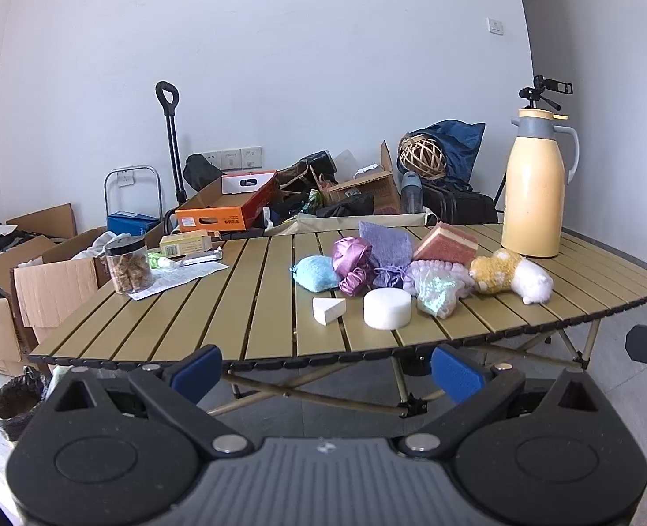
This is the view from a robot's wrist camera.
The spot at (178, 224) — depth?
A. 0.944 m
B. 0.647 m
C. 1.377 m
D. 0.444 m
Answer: A. 0.944 m
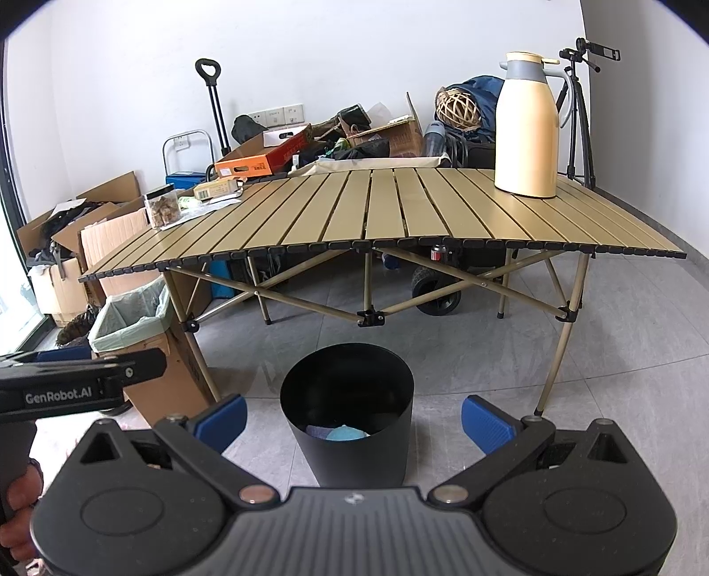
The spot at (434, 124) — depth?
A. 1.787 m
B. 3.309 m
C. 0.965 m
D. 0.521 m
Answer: C. 0.965 m
